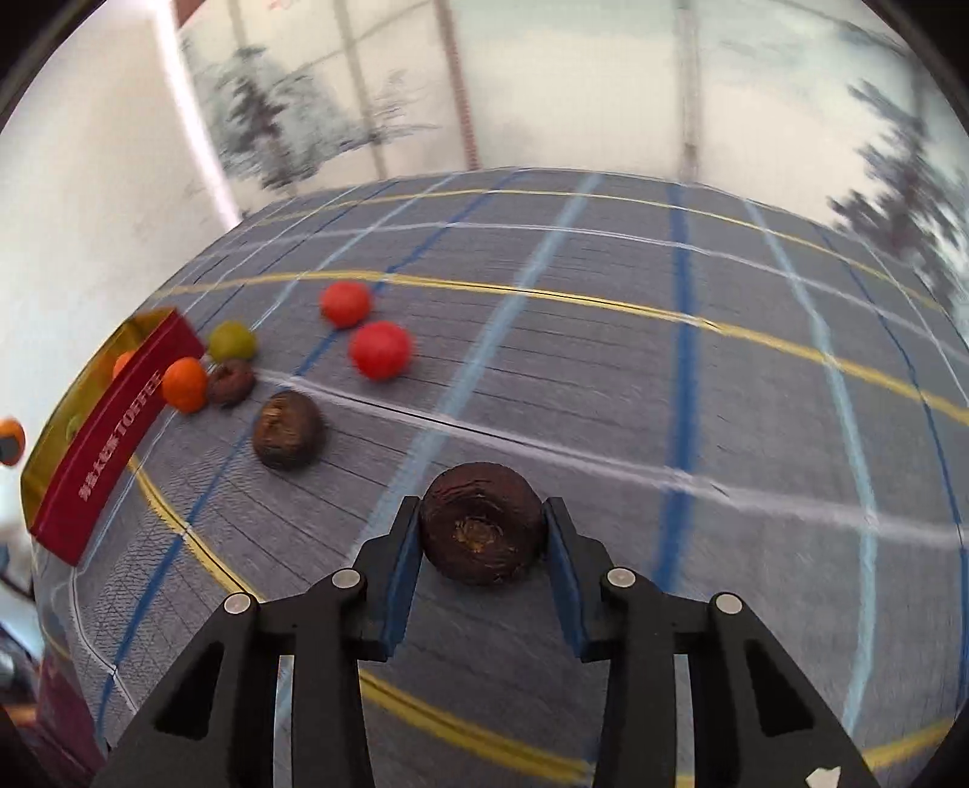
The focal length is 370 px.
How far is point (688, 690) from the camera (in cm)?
8.5
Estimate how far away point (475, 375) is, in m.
0.184
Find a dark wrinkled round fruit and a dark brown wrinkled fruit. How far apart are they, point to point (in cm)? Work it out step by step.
Dark wrinkled round fruit: pixel (234, 379), depth ≈ 19.5 cm
Dark brown wrinkled fruit: pixel (482, 524), depth ≈ 10.4 cm
Difference in the image plane ≈ 16.4 cm
Depth difference = 19.5 − 10.4 = 9.1 cm
Total distance = √(difference in the image plane² + depth difference²) = √(16.4² + 9.1²) = 18.8 cm
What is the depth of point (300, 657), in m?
0.051
